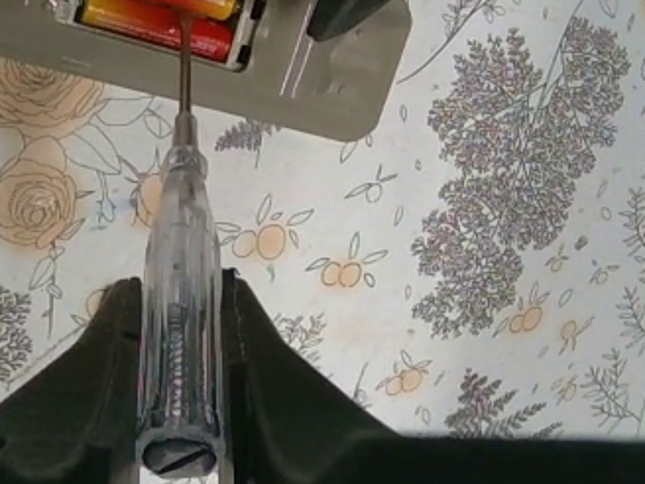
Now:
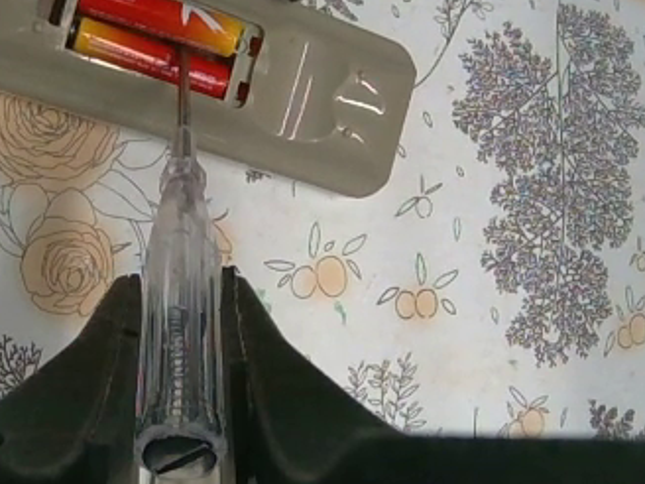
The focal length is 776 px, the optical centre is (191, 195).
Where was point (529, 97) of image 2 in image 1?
[509, 105]
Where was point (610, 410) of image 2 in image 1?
[481, 378]
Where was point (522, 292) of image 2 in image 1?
[439, 276]
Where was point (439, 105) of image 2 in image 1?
[419, 101]
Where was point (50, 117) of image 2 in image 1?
[39, 68]
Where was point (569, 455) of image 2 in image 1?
on the gripper
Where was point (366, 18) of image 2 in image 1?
hidden
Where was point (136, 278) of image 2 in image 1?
on the gripper
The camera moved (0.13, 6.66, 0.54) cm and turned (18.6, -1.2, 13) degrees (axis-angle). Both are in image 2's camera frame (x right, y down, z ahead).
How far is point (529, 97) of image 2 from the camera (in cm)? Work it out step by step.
Match in image 1: (509, 105)
Lens distortion: small
Corrected for the turn = (509, 105) rotated by (-18.6, 1.2, -13) degrees = (528, 285)
Parallax in y = 285 - 97 = 188 px
Pixels from centre = 285 - 195 = 90 px
Depth = (focal length × move down - pixels from centre × move ahead) / parallax = (776 × 6.66 - 90 × 0.54) / 188 = (5168.16 - 48.6) / 188 = 5119.56 / 188 = 27.2 cm
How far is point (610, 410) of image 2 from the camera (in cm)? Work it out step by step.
Match in image 1: (481, 378)
Lens distortion: small
Corrected for the turn = (481, 378) rotated by (-18.6, 1.2, -13) degrees = (608, 590)
Parallax in y = 590 - 410 = 180 px
Pixels from centre = 590 - 195 = 395 px
Depth = (focal length × move down - pixels from centre × move ahead) / parallax = (776 × 6.66 - 395 × 0.54) / 180 = (5168.16 - 213.3) / 180 = 4954.86 / 180 = 27.5 cm
